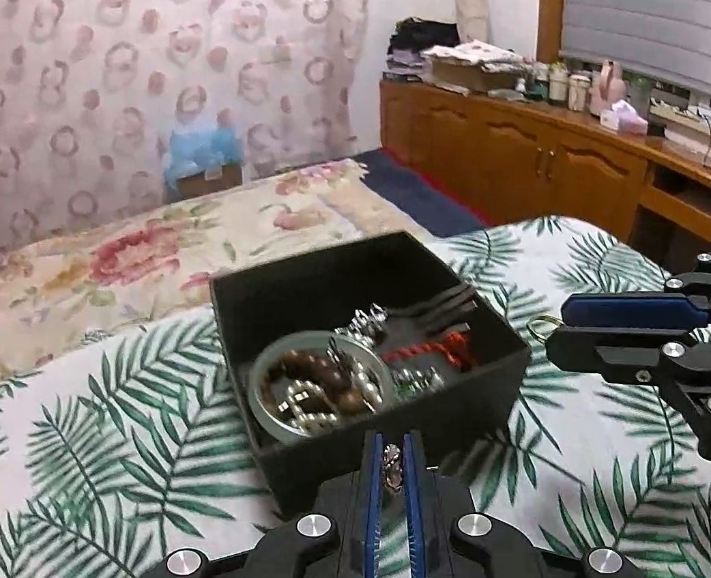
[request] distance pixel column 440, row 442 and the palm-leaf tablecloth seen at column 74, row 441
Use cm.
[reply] Somewhere around 22 centimeters.
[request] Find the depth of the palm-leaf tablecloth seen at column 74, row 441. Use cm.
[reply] Roughly 20 centimeters from the viewpoint.
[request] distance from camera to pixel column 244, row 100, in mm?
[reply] Maybe 1859 millimeters.
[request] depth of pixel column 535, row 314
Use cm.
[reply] Depth: 28 centimeters.
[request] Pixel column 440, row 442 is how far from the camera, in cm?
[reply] Maybe 18 centimeters.
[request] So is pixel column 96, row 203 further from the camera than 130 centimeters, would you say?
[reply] yep
